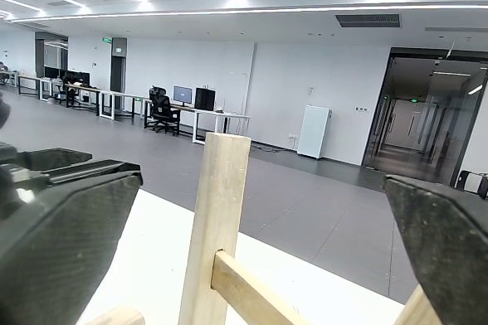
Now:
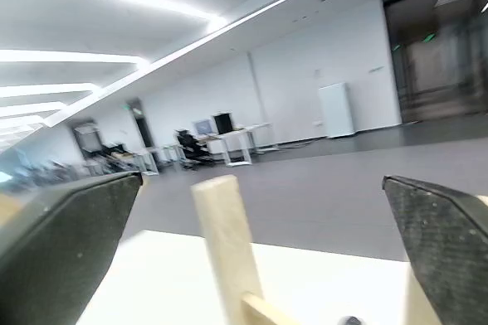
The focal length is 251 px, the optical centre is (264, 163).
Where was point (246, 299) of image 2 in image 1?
[219, 255]
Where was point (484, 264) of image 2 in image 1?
on the gripper
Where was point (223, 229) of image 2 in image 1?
[223, 181]
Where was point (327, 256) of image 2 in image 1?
[277, 252]
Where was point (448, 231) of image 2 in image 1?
on the gripper
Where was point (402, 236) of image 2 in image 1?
on the gripper
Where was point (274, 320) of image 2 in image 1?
[247, 280]
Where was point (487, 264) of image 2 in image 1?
on the gripper
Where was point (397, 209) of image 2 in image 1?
on the gripper
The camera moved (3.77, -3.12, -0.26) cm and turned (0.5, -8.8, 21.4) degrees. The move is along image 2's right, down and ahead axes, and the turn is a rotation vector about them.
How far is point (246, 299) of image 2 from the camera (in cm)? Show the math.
In image 1: (219, 255)
Lens distortion: small
With the camera's turn undone = (219, 255) rotated by (-0.5, 8.8, -21.4) degrees = (294, 260)
Parallax in x = 294 - 246 = 48 px
Pixels from centre = 294 - 264 = 30 px
Depth = (focal length × move right - pixels from centre × move ahead) / parallax = (251 × 3.77 - 30 × (-0.26)) / 48 = (946.27 - (-7.8)) / 48 = 954.07 / 48 = 19.9 cm
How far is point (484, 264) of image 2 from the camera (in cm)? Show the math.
In image 1: it moves with the camera, so can't triangulate
Depth by eye ≈ 5.2 cm
